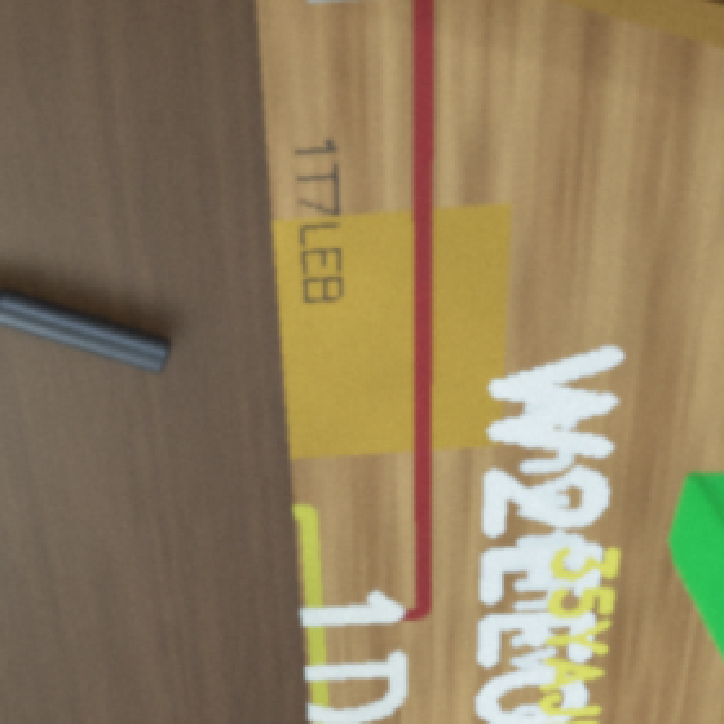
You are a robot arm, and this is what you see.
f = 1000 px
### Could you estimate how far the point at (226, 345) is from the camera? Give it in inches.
7.0 in

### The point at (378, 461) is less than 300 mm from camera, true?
yep

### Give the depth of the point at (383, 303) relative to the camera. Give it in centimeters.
17.5 cm

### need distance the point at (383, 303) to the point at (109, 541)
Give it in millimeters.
75 mm

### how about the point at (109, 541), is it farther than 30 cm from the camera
nope

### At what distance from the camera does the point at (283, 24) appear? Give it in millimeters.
146 mm

